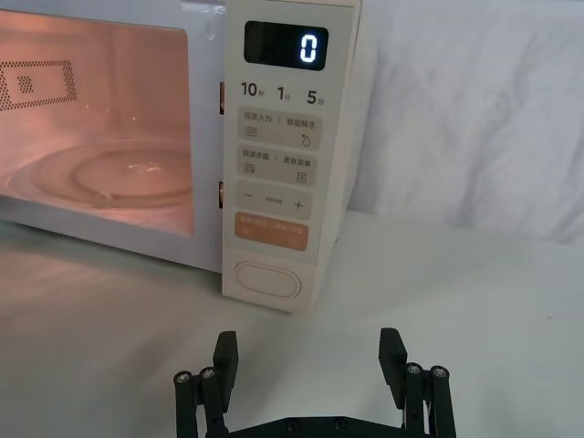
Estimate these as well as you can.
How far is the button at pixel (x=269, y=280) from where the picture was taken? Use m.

~0.295 m

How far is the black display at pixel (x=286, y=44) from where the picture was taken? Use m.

~0.217 m

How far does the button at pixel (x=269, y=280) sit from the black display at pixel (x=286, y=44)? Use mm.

~175 mm

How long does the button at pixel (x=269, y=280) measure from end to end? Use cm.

~5.6 cm

